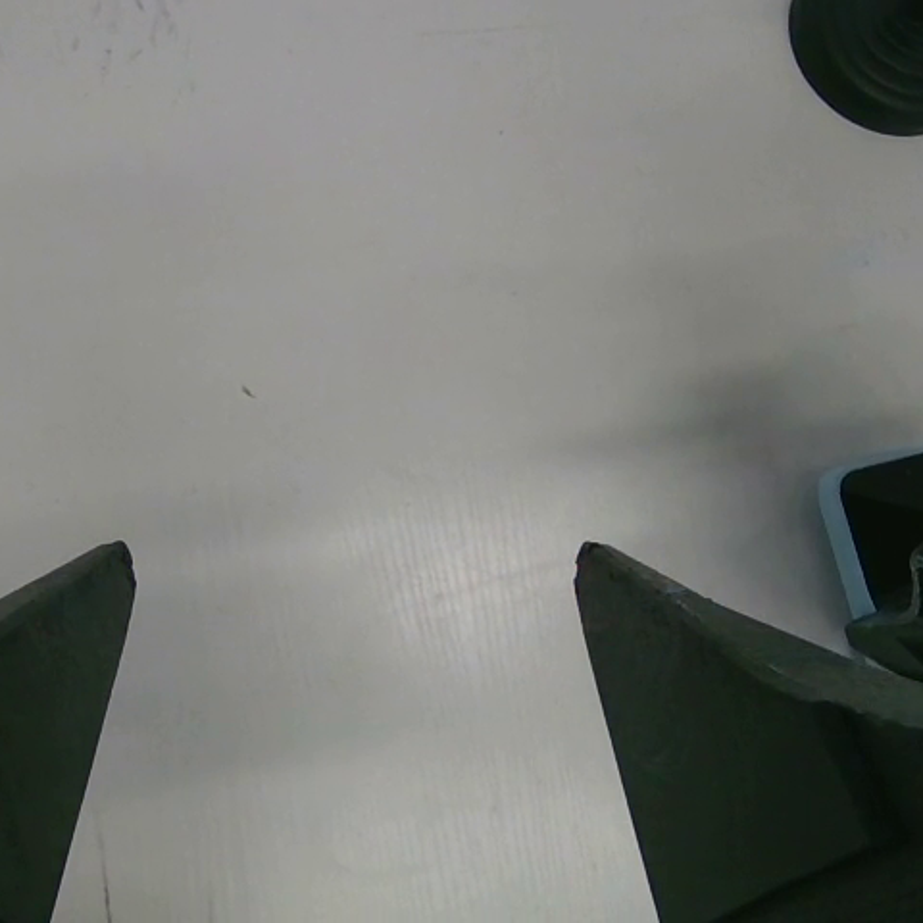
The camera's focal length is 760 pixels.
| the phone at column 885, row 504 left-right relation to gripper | right |
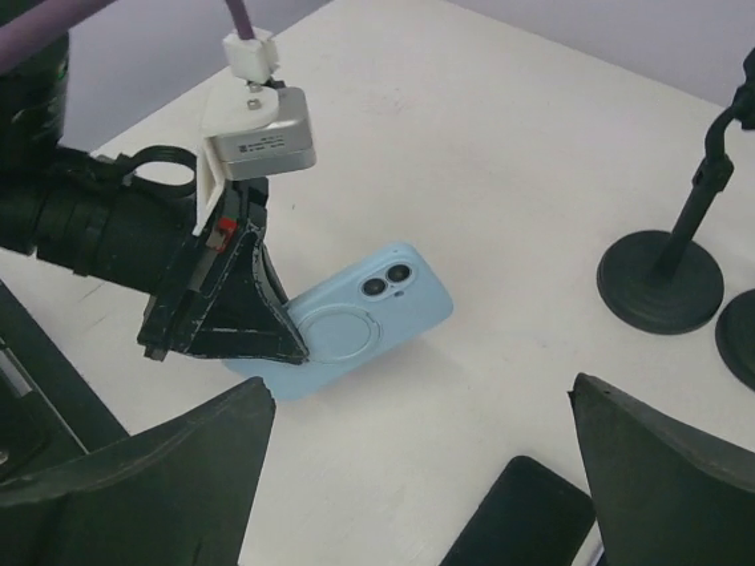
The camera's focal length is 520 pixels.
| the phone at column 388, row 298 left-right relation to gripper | left |
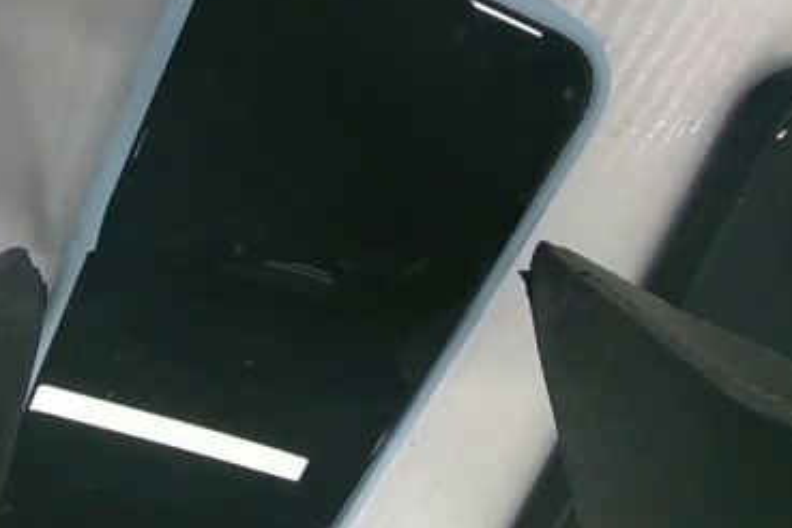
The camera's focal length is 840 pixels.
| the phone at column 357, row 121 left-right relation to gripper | right |
